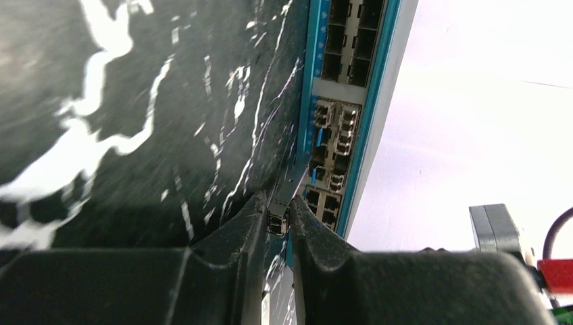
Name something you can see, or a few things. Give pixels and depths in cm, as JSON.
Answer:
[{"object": "plug", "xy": [276, 222], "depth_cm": 15.4}, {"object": "switch", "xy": [338, 88], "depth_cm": 16.2}]

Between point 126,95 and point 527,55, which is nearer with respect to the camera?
point 126,95

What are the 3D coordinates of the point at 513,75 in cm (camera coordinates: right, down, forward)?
(55.1, -21.3, 68.3)

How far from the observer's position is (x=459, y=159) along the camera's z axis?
71.6 centimetres

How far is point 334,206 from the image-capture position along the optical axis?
0.665ft

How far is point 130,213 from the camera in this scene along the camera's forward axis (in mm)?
72

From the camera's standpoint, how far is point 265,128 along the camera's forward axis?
13.7 centimetres

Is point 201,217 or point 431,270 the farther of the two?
point 201,217

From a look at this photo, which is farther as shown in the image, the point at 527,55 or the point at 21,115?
the point at 527,55

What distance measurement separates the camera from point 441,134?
0.74 metres

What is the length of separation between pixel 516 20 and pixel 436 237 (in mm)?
476

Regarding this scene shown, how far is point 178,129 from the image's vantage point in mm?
81

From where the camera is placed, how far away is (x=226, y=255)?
0.240 ft

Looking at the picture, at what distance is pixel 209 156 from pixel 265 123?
43mm

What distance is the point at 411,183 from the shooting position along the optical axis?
0.74 m

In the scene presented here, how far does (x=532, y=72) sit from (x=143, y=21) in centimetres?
86.7

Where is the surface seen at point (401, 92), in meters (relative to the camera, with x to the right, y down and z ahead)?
(0.324, -0.197, 0.787)

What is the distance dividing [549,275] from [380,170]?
0.61m
